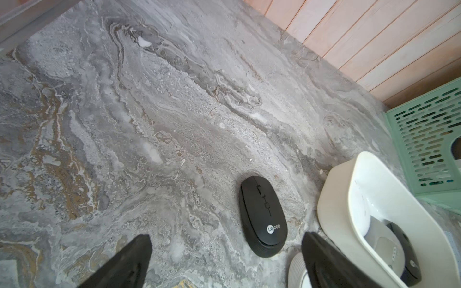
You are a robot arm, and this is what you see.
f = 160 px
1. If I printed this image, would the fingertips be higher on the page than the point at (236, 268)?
Yes.
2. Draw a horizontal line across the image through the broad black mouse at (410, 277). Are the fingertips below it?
No.
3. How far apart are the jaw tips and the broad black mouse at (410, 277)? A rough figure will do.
Something like 36 cm.
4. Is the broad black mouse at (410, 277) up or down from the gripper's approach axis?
Move down.
